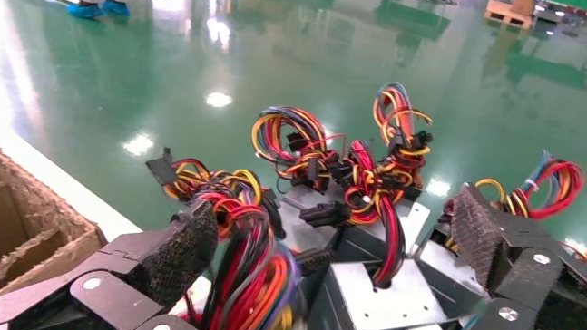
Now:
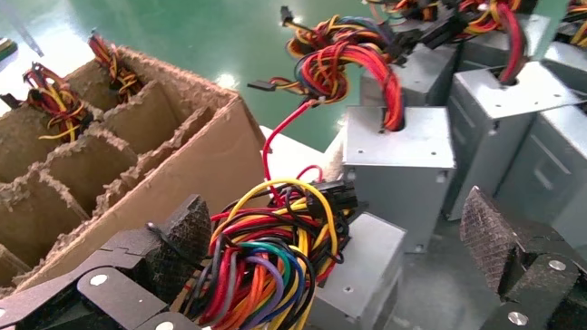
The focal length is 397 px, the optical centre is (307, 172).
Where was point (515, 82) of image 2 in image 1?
[388, 286]
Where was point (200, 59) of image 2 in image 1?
[110, 123]
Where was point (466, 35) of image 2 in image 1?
[348, 223]
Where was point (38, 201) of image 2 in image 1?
out of view
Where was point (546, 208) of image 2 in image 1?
out of view
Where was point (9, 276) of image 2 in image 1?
out of view
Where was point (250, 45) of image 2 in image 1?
[167, 121]
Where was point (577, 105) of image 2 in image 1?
[443, 325]
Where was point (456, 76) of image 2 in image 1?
[332, 267]
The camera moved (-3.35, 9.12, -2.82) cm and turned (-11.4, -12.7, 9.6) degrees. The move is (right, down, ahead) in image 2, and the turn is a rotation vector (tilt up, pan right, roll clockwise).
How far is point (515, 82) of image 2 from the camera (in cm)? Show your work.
In image 1: (388, 286)
Lens distortion: small
Without the rotation = (388, 286) rotated by (11.4, 12.7, -9.6) degrees = (493, 186)
Parallax in y = 186 - 82 = 104 px
Pixels from centre = 186 - 172 = 14 px
Depth = (focal length × move down - pixels from centre × move ahead) / parallax = (397 × 9.12 - 14 × (-2.82)) / 104 = (3620.64 - (-39.48)) / 104 = 3660.12 / 104 = 35.2 cm
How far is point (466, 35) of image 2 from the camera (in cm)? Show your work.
In image 1: (348, 223)
Lens distortion: small
Without the rotation = (348, 223) rotated by (11.4, 12.7, -9.6) degrees = (442, 129)
Parallax in y = 129 - 35 = 94 px
Pixels from centre = 129 - 172 = -43 px
Depth = (focal length × move down - pixels from centre × move ahead) / parallax = (397 × 9.12 - (-43) × (-2.82)) / 94 = (3620.64 - 121.26) / 94 = 3499.38 / 94 = 37.2 cm
